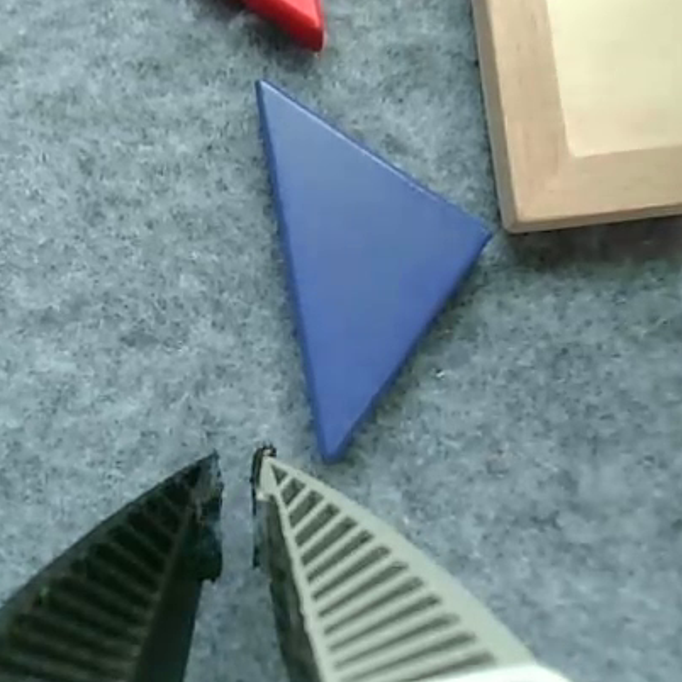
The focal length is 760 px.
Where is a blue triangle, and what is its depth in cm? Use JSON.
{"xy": [377, 248], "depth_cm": 12.6}
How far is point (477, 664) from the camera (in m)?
0.080
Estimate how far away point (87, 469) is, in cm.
13.5
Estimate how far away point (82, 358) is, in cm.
13.6
